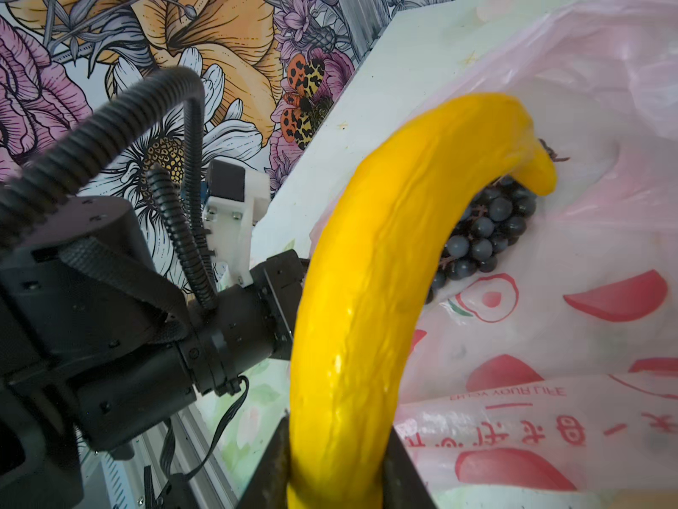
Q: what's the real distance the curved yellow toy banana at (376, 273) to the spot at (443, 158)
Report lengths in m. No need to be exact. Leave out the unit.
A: 0.03
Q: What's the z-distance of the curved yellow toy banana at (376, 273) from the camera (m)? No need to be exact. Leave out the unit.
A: 0.06
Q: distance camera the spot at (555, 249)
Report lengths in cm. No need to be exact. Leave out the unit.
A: 25
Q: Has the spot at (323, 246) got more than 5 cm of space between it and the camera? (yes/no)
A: Yes
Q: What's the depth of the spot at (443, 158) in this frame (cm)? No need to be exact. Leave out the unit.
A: 7
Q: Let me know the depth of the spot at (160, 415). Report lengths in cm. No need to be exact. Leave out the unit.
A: 16
